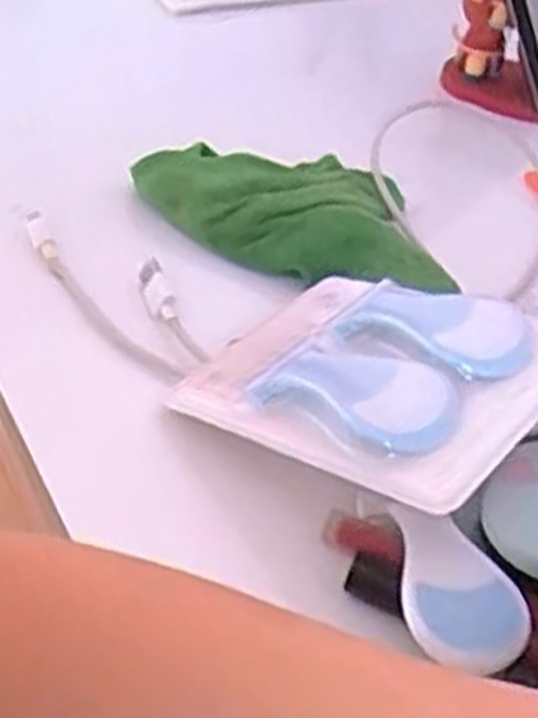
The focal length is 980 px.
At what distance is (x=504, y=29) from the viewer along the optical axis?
613mm

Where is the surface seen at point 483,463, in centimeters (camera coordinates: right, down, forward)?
(6.8, 3.3, 32.4)

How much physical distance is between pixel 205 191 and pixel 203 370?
113mm

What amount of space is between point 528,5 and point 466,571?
0.416 meters

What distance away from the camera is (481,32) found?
24.11 inches

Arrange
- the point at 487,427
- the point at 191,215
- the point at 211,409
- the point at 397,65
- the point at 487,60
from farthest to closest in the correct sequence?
the point at 397,65, the point at 487,60, the point at 191,215, the point at 211,409, the point at 487,427

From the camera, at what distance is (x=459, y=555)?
0.343 meters

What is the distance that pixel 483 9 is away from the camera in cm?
60.3

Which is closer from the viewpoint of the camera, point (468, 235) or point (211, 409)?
point (211, 409)

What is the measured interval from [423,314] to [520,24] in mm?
320

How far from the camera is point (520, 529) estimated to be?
347 millimetres

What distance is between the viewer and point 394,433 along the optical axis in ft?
1.086

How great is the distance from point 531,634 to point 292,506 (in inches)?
3.59

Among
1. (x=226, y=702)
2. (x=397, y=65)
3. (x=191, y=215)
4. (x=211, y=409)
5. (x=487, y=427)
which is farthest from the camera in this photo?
(x=397, y=65)

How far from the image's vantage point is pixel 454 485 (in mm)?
318

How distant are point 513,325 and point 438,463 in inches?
2.68

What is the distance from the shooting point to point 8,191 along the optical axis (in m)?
1.376

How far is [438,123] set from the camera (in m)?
0.583

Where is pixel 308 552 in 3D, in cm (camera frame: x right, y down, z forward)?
(1.4, 6.9, 36.6)

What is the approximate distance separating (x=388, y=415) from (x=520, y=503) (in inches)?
2.29

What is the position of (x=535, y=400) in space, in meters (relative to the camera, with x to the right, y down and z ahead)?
(0.090, 0.013, 0.342)

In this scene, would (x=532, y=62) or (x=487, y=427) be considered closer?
(x=487, y=427)

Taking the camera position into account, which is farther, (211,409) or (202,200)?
(202,200)
